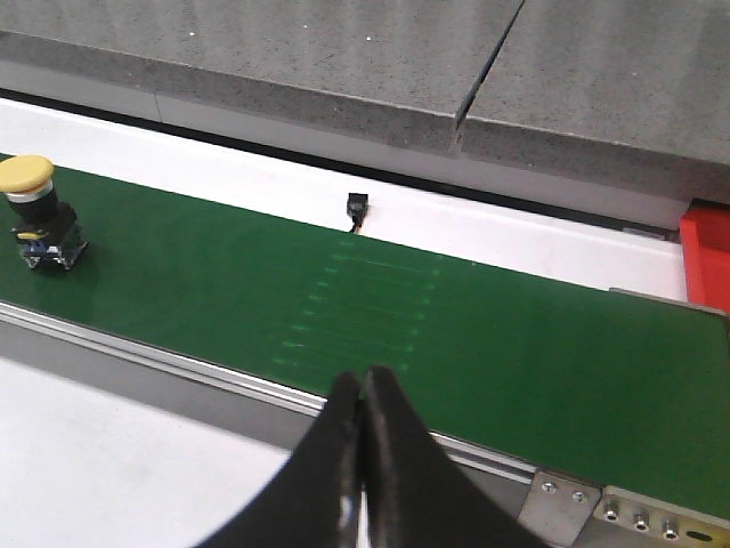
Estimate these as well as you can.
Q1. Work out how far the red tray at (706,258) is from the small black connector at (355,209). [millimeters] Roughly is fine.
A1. 327 mm.

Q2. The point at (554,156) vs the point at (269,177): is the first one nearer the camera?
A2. Yes.

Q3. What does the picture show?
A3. A dark gripper reaches toward a long green board with metal edging on a white surface, with a yellow-topped black object at the left, a small black connector behind the board and a red object at the right.

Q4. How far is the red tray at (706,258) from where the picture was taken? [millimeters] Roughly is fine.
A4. 518 mm.

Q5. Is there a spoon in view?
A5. No, there is no spoon in view.

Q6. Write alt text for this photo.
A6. A green board with metal edging on a white surface, seen from above a dark gripper.

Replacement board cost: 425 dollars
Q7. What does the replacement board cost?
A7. The replacement board costs 425 dollars.

